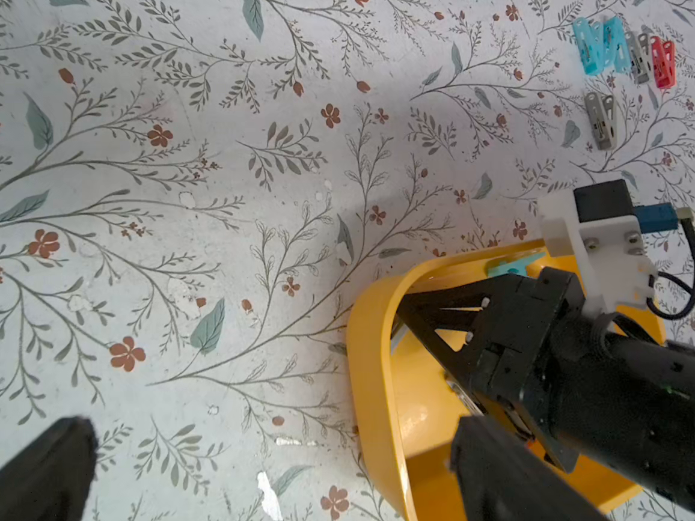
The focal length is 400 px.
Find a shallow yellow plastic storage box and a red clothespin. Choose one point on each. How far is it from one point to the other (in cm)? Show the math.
Shallow yellow plastic storage box: pixel (410, 410), depth ≈ 29.1 cm
Red clothespin: pixel (659, 46), depth ≈ 46.3 cm
Difference in the image plane ≈ 45.9 cm
Depth difference = 46.3 - 29.1 = 17.2 cm
Total distance = sqrt(difference in the image plane^2 + depth difference^2) = sqrt(45.9^2 + 17.2^2) = 49.0 cm
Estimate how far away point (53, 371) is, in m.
0.224
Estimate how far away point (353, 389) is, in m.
0.270
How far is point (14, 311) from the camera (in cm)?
22.2
